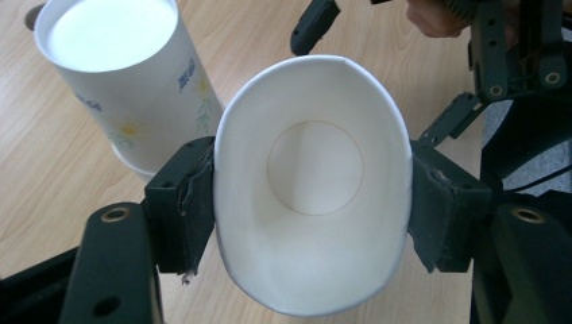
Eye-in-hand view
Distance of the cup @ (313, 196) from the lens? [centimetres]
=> The camera is 11.5 centimetres from the cup @ (313, 196).
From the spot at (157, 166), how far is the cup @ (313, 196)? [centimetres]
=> About 9.8 centimetres apart.
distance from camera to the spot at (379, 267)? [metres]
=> Its depth is about 0.089 metres.
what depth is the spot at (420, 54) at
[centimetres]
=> Maybe 35.3 centimetres.
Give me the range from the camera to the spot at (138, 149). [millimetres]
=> About 149 millimetres.
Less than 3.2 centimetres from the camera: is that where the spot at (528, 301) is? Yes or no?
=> no
